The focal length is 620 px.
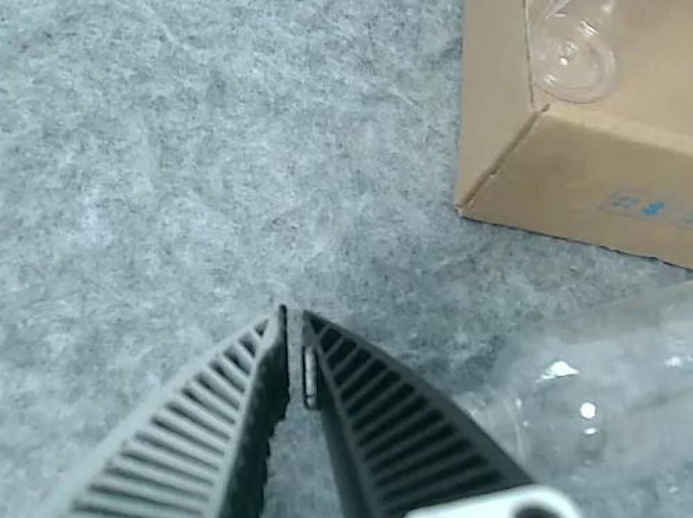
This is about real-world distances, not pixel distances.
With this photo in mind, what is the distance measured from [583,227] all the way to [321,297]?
0.275 feet

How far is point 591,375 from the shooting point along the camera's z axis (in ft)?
0.512

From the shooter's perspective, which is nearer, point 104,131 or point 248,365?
point 248,365

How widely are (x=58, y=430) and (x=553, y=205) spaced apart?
14.6 cm

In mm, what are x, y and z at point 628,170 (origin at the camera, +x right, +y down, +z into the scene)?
(74, -23, 161)

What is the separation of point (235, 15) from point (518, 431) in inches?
6.46

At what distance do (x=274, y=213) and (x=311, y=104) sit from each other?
0.044 m

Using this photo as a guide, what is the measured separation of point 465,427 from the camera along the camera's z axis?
3.82 inches

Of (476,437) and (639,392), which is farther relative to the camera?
(639,392)

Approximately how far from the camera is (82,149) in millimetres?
186

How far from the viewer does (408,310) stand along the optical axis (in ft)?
0.594

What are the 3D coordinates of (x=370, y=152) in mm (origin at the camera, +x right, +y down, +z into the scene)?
(8, -35, 201)

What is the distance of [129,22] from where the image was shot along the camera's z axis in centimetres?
20.7

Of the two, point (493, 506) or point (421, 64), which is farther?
point (421, 64)

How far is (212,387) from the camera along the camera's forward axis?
10.9 centimetres

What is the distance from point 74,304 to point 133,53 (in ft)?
0.281

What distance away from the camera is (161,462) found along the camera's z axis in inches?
3.59

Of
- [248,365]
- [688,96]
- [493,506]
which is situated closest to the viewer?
[493,506]

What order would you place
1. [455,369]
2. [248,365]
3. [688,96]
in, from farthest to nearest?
1. [688,96]
2. [455,369]
3. [248,365]

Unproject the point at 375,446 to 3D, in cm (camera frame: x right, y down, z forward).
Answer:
(0.4, 2.9, 9.6)

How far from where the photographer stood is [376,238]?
0.189 meters

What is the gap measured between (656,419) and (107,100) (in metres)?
0.180

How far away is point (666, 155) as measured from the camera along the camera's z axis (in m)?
0.153
